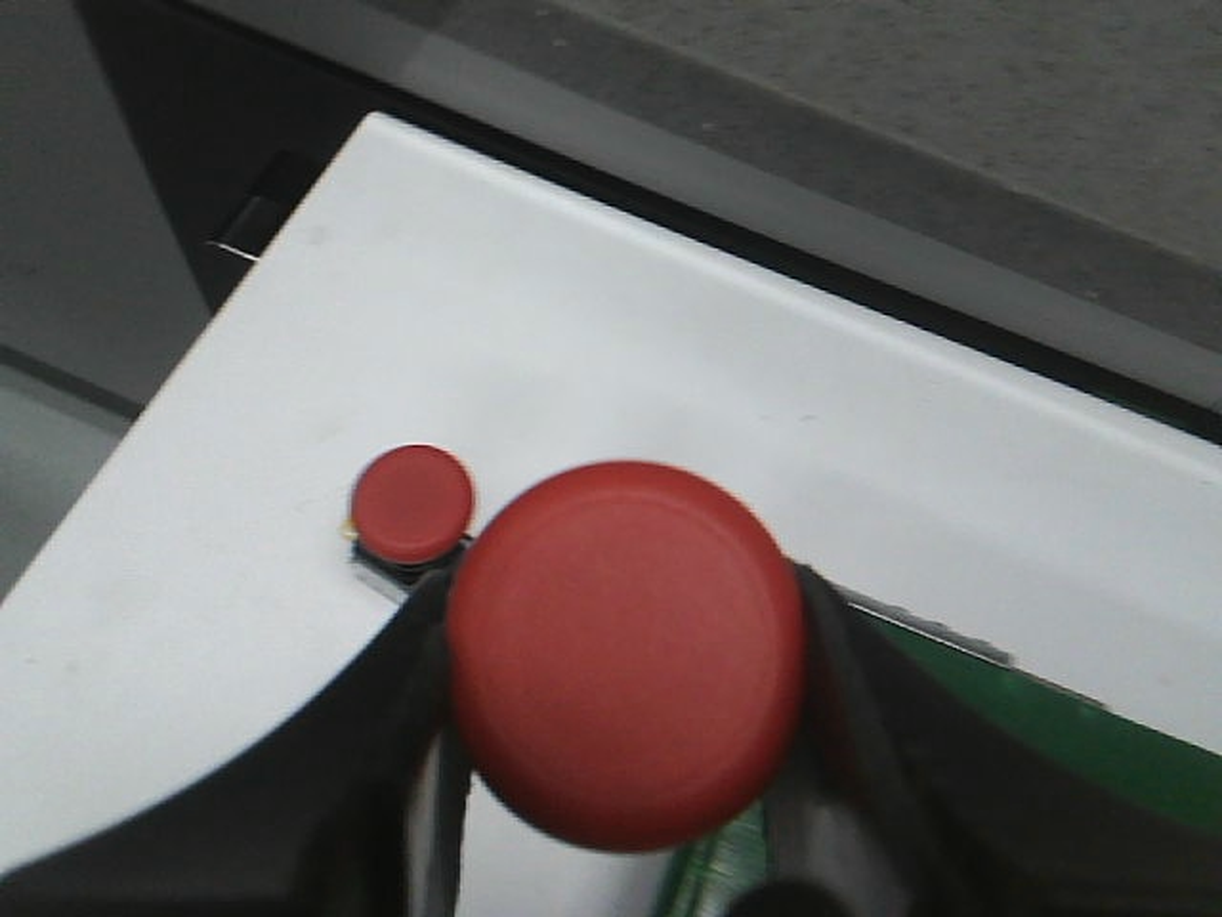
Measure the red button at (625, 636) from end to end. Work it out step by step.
True size: about 4.2 cm
Edges: (625, 463), (625, 849)
Size in the image = 849 - 463 = 386 px
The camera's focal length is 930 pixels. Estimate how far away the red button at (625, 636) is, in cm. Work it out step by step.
Distance from the camera = focal length * true size / size in the image = 930 * 4.2 / 386 = 10.1 cm
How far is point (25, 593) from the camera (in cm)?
33.2
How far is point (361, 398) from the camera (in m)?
0.380
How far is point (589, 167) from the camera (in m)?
0.440
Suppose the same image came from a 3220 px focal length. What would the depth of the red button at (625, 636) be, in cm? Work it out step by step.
Distance from the camera = focal length * true size / size in the image = 3220 * 4.2 / 386 = 35.0 cm
